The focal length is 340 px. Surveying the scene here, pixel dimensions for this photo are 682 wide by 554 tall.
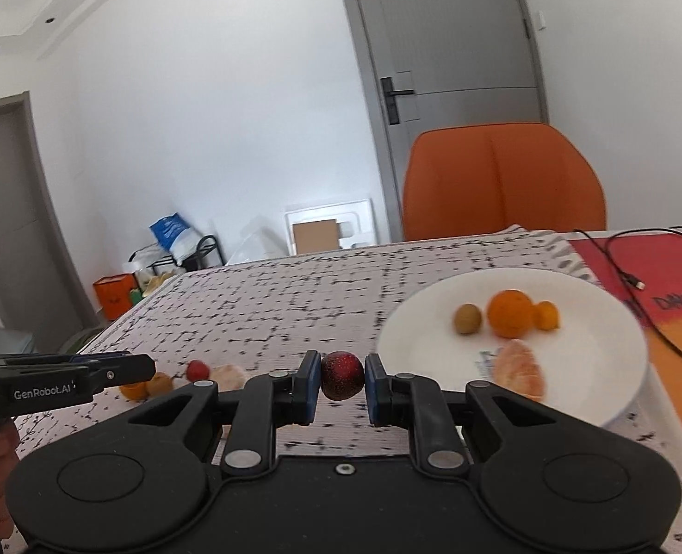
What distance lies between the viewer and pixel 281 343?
340mm

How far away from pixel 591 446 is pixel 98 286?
2.87 m

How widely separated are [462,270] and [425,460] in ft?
1.19

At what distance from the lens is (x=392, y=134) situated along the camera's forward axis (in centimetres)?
155.7

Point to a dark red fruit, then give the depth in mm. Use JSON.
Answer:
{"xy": [341, 375], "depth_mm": 122}

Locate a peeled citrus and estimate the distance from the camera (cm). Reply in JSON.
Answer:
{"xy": [519, 375], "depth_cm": 20.4}

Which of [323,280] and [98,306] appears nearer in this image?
[323,280]

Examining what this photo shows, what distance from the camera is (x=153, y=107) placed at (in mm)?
1697

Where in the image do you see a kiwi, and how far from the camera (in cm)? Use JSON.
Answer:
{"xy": [468, 318], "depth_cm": 27.5}

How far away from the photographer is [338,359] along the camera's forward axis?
12.6 cm

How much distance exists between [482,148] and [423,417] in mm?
764

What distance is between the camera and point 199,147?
1.77 metres

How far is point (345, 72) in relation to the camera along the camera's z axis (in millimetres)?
1467

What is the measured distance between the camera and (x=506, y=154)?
688 millimetres

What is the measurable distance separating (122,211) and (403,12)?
7.040 feet

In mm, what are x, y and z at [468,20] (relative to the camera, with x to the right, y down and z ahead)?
(603, -1222, 1222)

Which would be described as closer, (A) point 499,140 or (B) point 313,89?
(A) point 499,140

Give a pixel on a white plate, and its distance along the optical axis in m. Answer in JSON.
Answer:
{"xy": [613, 350], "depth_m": 0.191}

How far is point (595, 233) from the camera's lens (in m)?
0.43

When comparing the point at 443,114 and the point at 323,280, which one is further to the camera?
the point at 443,114

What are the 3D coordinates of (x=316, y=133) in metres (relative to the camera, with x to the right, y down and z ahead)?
(-0.123, -0.722, 1.631)
